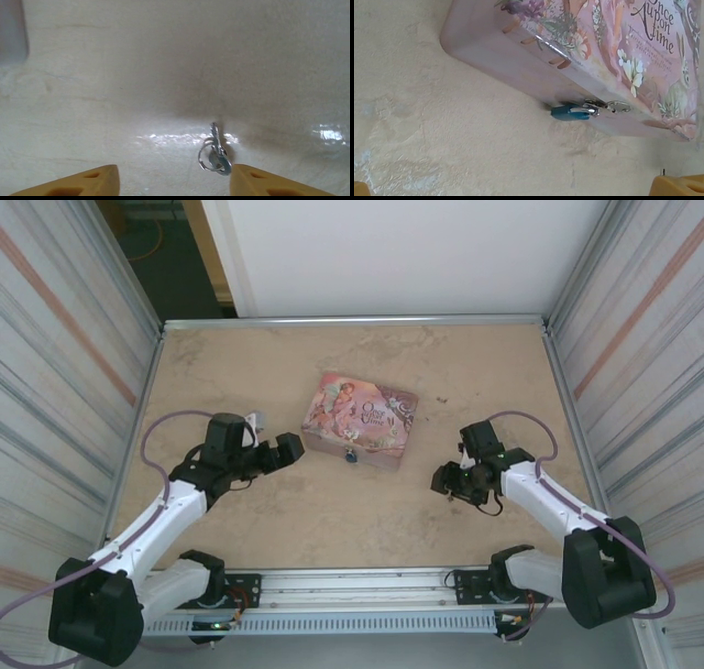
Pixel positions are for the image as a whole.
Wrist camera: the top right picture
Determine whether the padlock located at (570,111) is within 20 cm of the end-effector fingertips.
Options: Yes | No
Yes
